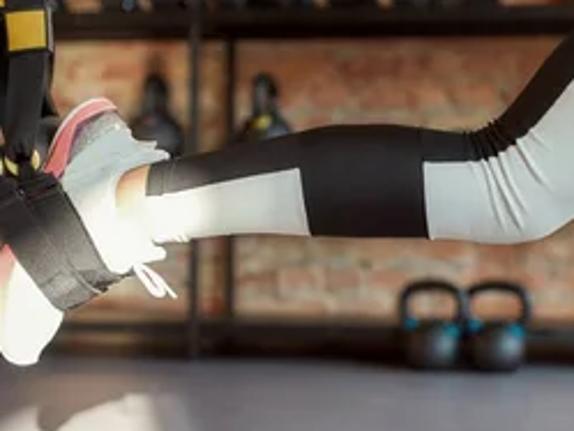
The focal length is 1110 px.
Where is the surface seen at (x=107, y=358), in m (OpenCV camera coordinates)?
(-0.60, 0.48, 3.82)

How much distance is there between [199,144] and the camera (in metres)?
4.01

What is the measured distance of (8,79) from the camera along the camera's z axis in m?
1.21

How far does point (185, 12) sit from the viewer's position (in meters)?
3.75

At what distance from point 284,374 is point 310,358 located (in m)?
0.45

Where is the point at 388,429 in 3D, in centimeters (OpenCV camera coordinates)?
(22, 46, 238)

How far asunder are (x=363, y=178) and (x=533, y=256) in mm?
2976

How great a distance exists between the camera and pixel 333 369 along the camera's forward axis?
138 inches

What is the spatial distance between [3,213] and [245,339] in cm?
299

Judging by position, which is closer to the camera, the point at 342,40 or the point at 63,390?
the point at 63,390

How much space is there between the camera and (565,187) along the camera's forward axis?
1049 mm

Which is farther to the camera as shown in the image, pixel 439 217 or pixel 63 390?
pixel 63 390

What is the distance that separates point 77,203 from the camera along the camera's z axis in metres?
1.20

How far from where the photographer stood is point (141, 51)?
427cm

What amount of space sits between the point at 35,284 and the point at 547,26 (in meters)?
2.77

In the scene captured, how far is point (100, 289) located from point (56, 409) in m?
1.56

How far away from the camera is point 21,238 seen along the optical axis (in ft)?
3.94

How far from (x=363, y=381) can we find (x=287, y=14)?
1.24 meters

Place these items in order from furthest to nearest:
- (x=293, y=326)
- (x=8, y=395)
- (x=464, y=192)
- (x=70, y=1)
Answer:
(x=70, y=1) > (x=293, y=326) > (x=8, y=395) > (x=464, y=192)

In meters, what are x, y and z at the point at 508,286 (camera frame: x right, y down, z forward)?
(0.71, 0.23, 3.50)

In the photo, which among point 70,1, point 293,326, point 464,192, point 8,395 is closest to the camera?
point 464,192

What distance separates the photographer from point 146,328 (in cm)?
376

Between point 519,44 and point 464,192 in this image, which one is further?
point 519,44
